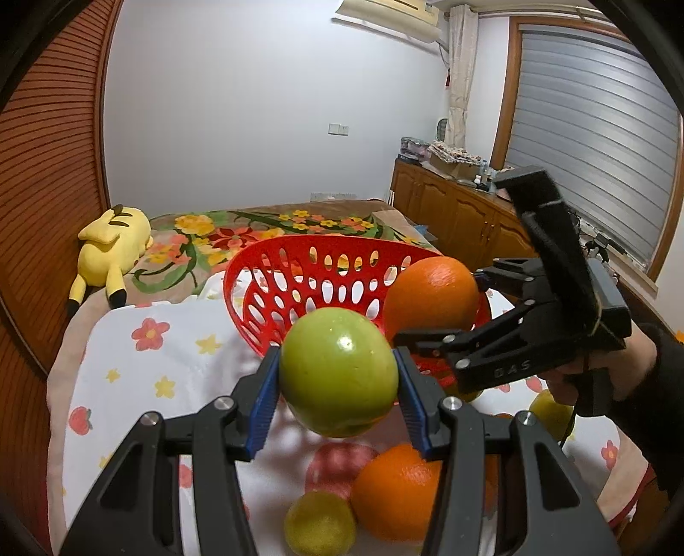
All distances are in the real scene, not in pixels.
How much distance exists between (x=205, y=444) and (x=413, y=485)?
0.398ft

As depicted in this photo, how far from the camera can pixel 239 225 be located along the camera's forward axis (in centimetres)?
114.8

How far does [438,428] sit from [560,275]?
0.10 m

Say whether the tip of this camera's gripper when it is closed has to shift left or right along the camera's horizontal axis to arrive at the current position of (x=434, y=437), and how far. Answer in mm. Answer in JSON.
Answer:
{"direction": "right", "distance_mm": 29}

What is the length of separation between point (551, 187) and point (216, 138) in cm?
204.5

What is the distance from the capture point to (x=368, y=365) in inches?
3.57

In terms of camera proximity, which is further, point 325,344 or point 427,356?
point 427,356

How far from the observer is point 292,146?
1.82 meters

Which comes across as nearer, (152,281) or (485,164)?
(152,281)

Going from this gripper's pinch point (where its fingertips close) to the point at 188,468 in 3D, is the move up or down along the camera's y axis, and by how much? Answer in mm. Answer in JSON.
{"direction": "down", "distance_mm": 120}

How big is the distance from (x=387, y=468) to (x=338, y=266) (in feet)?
0.89

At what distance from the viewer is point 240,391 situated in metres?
0.08

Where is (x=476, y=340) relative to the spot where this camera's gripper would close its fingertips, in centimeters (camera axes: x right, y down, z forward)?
(8.0, -0.2, 0.5)

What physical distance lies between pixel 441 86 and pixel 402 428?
2735 mm

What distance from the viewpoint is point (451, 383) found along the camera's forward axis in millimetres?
170

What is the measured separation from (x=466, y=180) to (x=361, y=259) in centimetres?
170.5

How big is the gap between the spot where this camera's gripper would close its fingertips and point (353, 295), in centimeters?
22.1

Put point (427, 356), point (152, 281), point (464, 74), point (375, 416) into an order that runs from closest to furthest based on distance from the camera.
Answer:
1. point (375, 416)
2. point (427, 356)
3. point (152, 281)
4. point (464, 74)

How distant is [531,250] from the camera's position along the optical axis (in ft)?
3.75

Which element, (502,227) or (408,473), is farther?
(502,227)

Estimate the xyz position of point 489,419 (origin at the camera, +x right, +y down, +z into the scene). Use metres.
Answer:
(0.051, 0.046, 0.069)

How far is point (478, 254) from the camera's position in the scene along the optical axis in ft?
4.99

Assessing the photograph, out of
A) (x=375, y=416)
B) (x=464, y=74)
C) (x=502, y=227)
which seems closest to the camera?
(x=375, y=416)

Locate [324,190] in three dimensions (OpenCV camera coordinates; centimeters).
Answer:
(-12.7, -80.0, 216.2)

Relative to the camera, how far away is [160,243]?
888mm

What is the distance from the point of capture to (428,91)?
183.6 cm

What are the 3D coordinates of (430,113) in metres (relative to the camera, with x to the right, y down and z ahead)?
(0.855, -1.608, 1.982)
